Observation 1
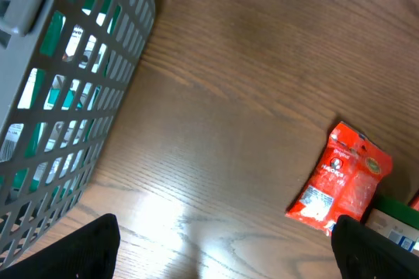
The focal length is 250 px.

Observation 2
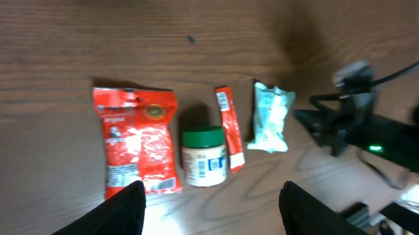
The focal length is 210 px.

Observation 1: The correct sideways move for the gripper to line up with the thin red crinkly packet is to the right.
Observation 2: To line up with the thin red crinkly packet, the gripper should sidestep left.
